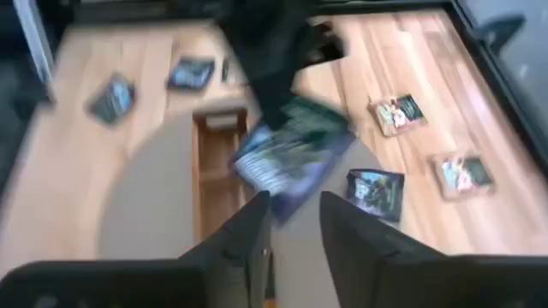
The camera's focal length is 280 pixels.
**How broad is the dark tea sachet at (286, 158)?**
71mm

